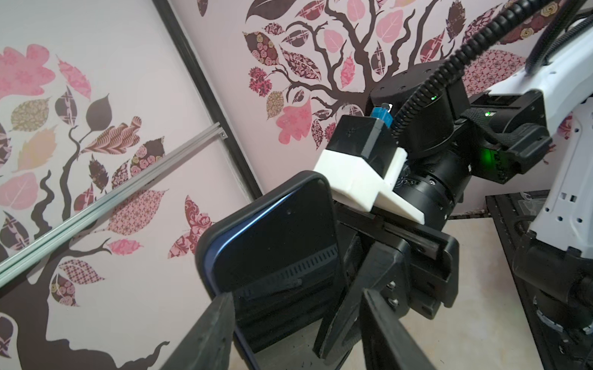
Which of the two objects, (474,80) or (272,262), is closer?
(272,262)

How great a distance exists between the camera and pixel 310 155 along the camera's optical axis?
833mm

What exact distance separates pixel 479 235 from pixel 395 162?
1.953 feet

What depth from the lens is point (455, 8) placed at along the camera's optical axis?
504 millimetres

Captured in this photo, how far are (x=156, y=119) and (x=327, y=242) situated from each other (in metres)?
0.74

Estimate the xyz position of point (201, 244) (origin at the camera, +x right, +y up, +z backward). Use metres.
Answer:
(-0.039, -0.022, -0.104)

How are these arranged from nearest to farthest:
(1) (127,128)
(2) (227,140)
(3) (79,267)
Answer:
(3) (79,267) < (1) (127,128) < (2) (227,140)

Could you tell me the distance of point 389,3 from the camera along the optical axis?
54.2 cm

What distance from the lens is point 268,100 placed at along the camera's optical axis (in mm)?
790

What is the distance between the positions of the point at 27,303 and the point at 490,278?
0.88m

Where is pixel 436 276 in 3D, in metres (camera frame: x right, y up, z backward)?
(0.094, -0.057, -0.176)

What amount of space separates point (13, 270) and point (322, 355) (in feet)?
1.88

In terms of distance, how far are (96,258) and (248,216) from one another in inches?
25.38

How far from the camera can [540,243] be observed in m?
0.37

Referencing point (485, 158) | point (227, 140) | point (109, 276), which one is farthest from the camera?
point (227, 140)

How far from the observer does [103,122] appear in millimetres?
596

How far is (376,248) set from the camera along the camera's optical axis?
178 millimetres

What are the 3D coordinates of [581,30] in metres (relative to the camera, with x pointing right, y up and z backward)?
(0.297, 0.151, -0.253)

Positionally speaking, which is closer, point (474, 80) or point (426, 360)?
point (426, 360)

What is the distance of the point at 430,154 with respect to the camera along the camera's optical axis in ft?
0.69

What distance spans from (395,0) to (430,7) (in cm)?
7.5

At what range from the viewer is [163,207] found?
71.7cm

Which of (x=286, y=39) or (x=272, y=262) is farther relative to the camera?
(x=286, y=39)
